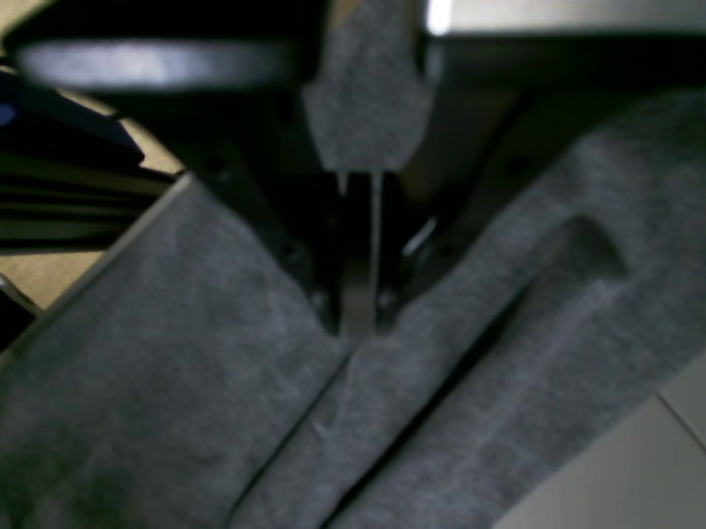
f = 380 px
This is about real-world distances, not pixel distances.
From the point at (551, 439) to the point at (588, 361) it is 3 centimetres.
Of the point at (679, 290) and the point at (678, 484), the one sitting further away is the point at (678, 484).
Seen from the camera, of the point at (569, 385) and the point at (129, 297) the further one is the point at (129, 297).
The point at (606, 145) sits 12 centimetres from the camera.
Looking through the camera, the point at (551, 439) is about 14 centimetres away.
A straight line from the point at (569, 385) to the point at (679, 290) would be 5 centimetres long.
